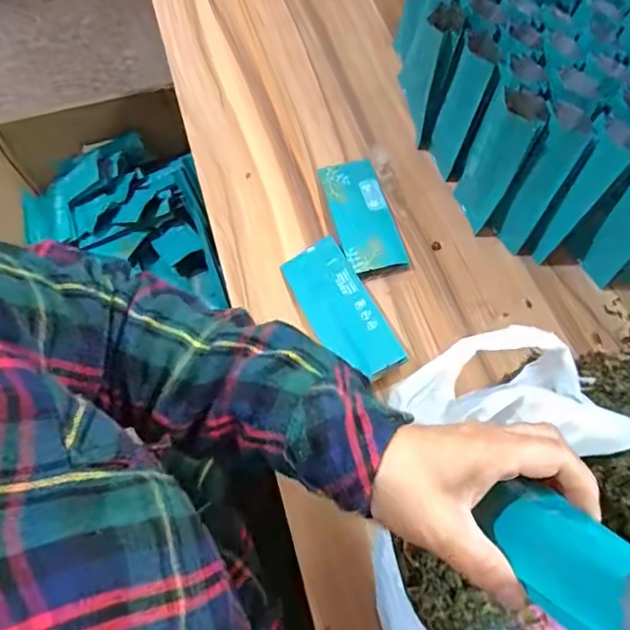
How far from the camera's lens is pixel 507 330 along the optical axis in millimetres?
316

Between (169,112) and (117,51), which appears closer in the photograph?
(169,112)

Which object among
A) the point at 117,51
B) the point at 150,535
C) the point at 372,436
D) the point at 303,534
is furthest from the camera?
the point at 117,51

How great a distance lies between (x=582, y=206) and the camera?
401 mm

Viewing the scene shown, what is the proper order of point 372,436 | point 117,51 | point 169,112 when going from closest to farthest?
point 372,436
point 169,112
point 117,51

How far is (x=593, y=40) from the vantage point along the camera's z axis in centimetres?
40.9

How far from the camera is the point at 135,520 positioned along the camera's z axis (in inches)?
8.86

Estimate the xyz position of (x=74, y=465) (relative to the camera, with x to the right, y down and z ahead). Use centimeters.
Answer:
(-8.7, 5.4, 21.1)

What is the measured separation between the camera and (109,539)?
213mm

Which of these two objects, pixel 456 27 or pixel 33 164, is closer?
pixel 456 27

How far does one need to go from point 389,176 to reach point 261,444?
1.081ft

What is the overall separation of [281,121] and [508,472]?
1.413 ft

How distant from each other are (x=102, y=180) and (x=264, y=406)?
1.895 feet

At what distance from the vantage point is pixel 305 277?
46.6 centimetres

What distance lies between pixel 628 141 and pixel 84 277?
386 mm

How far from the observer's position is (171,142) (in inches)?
30.31

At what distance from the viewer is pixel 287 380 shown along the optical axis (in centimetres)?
29.1

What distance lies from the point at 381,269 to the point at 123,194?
447 millimetres

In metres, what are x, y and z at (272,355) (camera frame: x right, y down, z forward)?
(-0.022, 0.021, 0.299)

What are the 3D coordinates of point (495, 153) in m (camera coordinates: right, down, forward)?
(0.156, -0.139, 0.428)

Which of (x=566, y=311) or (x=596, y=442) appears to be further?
(x=566, y=311)

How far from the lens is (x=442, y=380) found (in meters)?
0.32

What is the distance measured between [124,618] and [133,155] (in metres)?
0.69
